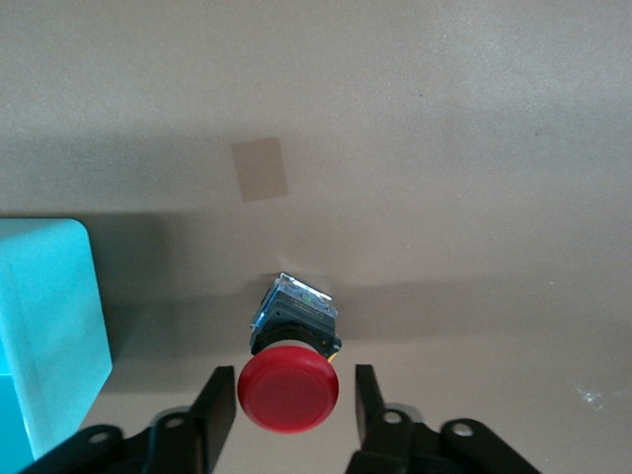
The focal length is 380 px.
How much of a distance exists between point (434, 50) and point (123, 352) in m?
0.229

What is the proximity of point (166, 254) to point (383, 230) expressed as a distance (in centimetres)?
11.6

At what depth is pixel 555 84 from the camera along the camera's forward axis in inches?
7.23

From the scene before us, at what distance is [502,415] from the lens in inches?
9.47

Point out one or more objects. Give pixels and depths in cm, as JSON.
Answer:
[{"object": "red button", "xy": [287, 389], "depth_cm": 13.7}, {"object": "cyan box", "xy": [44, 326], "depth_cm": 15.6}]

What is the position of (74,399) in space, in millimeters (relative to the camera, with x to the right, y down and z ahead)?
(-114, 74, 177)

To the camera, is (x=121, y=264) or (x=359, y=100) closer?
(x=359, y=100)

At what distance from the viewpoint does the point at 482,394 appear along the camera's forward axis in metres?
0.235

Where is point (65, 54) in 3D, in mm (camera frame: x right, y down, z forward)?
(-115, -85, 173)

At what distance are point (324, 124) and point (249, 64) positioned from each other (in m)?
0.044

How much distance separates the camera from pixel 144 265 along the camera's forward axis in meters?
0.204

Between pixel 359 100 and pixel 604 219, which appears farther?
pixel 604 219

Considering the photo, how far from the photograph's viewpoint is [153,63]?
17.5 cm

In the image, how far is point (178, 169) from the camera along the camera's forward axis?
0.622ft

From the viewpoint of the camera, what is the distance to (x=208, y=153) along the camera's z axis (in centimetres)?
18.8

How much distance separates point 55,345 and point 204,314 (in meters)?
0.070

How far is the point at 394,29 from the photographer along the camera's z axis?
6.86 inches
